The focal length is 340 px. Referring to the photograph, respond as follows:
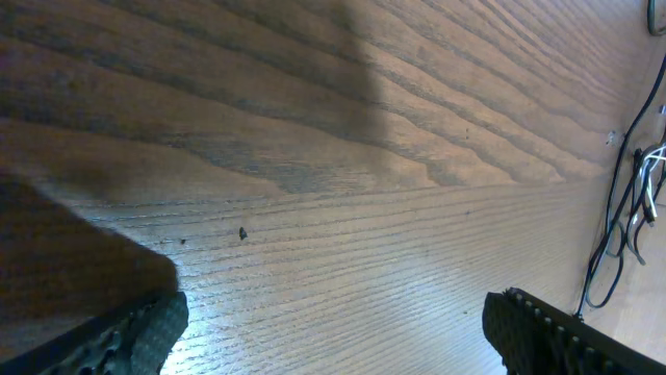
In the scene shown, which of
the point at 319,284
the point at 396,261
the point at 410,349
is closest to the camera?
the point at 319,284

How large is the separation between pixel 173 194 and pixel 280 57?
50 mm

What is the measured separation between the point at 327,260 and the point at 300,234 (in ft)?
0.06

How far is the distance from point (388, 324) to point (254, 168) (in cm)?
11.6

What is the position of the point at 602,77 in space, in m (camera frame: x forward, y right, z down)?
(0.296, 0.236, -0.097)

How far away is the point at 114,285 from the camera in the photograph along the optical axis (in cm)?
8.8

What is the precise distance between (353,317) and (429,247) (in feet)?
0.19

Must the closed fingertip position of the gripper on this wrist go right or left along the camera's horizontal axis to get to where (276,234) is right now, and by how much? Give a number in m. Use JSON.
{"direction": "left", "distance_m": 0.019}

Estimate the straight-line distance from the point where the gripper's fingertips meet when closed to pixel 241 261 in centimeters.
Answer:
3.4

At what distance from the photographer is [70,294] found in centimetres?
8.2

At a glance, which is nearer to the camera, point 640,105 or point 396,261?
point 396,261

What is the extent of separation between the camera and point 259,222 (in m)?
0.11

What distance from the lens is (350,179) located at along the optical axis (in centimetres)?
13.2

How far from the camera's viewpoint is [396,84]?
0.445ft

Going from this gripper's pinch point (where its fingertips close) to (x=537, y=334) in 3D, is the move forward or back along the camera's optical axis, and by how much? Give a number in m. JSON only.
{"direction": "back", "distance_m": 0.020}

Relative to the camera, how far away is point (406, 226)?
6.41 inches

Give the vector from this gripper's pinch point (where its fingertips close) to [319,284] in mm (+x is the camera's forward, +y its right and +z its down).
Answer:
(40, -5, 5)

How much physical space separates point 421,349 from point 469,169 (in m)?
0.11

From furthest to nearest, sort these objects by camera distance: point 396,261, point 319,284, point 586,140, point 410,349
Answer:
point 586,140
point 410,349
point 396,261
point 319,284

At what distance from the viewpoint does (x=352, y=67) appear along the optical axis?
0.12 meters

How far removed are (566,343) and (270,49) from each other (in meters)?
0.10

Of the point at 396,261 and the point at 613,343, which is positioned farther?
the point at 396,261

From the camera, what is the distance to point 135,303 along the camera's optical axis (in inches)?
3.04

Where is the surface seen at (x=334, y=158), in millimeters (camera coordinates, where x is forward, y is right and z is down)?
(125, 0, -11)

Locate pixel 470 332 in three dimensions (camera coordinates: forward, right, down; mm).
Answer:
(244, 98, 105)

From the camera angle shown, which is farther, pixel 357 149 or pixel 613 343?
pixel 357 149

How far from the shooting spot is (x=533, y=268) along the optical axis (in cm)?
30.0
